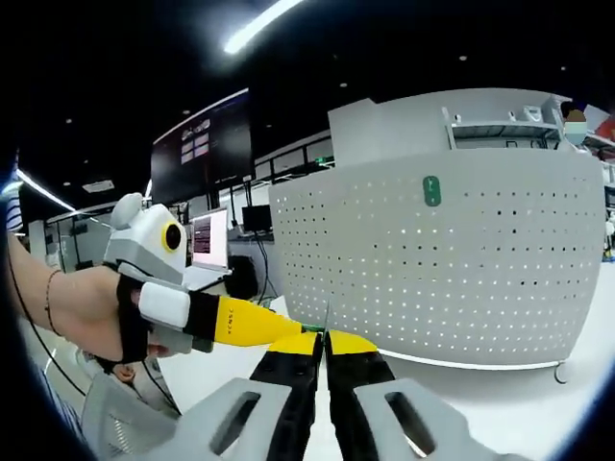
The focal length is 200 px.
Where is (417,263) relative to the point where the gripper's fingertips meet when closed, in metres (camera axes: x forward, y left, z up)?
(0.162, -0.143, 0.011)

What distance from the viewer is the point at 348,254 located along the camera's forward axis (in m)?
0.371

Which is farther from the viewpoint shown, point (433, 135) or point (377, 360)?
point (433, 135)

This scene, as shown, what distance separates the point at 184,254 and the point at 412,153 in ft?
9.281

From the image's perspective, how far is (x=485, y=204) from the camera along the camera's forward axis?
20.7cm

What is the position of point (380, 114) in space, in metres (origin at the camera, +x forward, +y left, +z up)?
(2.493, -0.891, 1.765)

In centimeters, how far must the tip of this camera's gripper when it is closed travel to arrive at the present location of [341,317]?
30.9

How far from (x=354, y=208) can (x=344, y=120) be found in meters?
3.026

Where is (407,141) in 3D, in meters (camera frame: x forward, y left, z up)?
(2.364, -1.209, 1.278)

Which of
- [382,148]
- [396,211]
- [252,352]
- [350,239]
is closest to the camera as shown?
[396,211]

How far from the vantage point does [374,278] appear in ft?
1.130

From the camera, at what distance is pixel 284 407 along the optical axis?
0.043m

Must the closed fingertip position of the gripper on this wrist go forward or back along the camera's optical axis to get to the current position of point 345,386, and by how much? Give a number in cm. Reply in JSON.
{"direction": "back", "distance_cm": 7.2}

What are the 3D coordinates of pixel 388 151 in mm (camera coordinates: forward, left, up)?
(2547, -973, 1177)

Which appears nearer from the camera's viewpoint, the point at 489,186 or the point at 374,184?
the point at 489,186

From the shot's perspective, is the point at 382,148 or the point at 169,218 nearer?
the point at 169,218

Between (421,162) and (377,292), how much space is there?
0.231 metres

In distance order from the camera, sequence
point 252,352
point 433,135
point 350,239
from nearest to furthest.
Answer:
point 350,239 < point 252,352 < point 433,135

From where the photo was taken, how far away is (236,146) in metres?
0.577

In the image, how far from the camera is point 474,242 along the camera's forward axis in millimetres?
227

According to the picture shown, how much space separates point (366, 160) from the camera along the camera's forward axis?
2739 mm

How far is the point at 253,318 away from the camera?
96mm

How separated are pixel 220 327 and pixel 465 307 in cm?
32.8

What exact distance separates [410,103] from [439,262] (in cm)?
291.8

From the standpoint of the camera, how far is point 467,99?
1671 mm

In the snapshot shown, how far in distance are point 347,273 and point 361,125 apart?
2.914 metres

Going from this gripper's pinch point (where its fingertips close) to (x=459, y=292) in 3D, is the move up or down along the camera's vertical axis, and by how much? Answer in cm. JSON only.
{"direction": "down", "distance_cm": 3.2}
